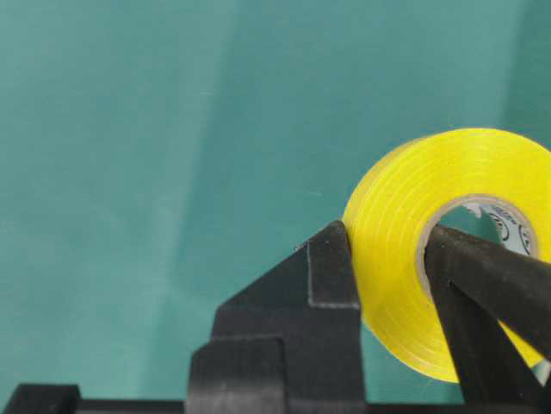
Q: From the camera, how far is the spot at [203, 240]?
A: 21.4 cm.
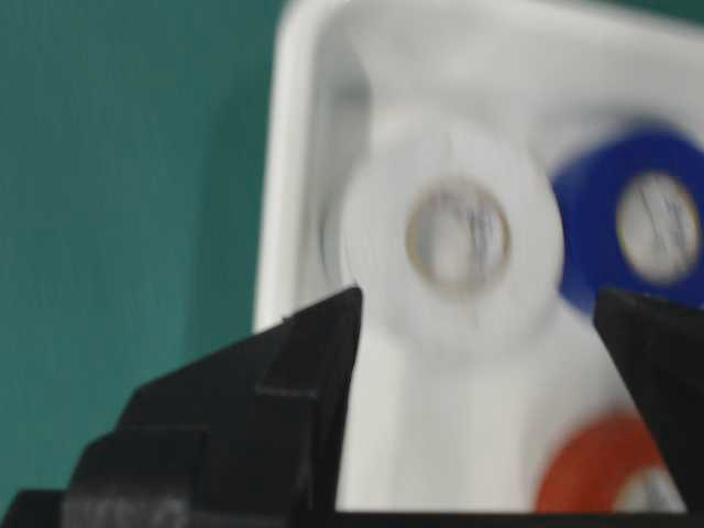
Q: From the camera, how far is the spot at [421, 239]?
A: 22.7 cm.
